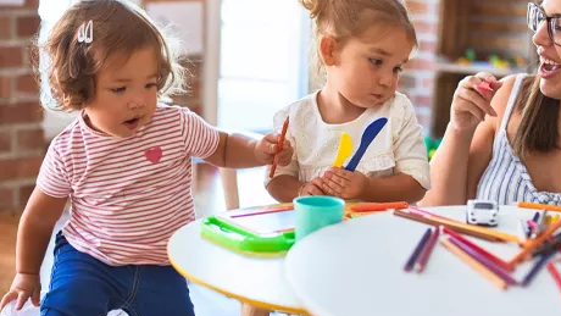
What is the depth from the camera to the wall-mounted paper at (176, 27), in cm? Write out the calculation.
Edge pixels: (145, 9), (203, 9)
Physical size across the view ~ 23.8 cm
Size in the image = 203 - 145 = 58 px
Focal length ~ 920 px
Depth = focal length * physical size / size in the image = 920 * 23.8 / 58 = 377.5 cm
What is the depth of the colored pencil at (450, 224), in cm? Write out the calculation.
Edge pixels: (397, 209), (521, 243)
Physical size across the view ~ 16.5 cm
Size in the image = sqrt((521 - 397)**2 + (243 - 209)**2) = 129 px
Depth = focal length * physical size / size in the image = 920 * 16.5 / 129 = 117.7 cm
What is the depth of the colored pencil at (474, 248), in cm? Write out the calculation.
Edge pixels: (443, 228), (513, 270)
Physical size across the view ~ 9.2 cm
Size in the image = sqrt((513 - 443)**2 + (270 - 228)**2) = 82 px
Depth = focal length * physical size / size in the image = 920 * 9.2 / 82 = 103.2 cm
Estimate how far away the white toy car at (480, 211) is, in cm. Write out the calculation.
Edge pixels: (465, 212), (498, 212)
Physical size across the view ~ 4.4 cm
Size in the image = 498 - 465 = 33 px
Depth = focal length * physical size / size in the image = 920 * 4.4 / 33 = 122.7 cm
